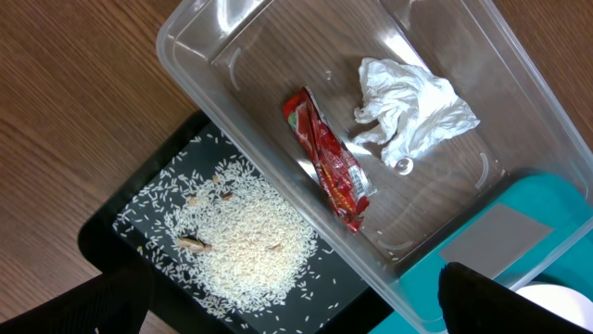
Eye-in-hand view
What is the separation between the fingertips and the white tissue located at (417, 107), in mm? roughly 199 millimetres
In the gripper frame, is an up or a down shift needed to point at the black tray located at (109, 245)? Move down.
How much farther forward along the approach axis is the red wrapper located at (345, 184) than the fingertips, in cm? 18.3 centimetres from the fingertips.
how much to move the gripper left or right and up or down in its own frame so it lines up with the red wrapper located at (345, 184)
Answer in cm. It's 4.5 centimetres right and 6.9 centimetres down.
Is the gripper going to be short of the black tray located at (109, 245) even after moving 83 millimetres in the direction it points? yes
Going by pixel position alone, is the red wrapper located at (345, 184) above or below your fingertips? The red wrapper located at (345, 184) appears above the fingertips in the frame.
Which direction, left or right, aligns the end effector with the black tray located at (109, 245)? The black tray located at (109, 245)? left.
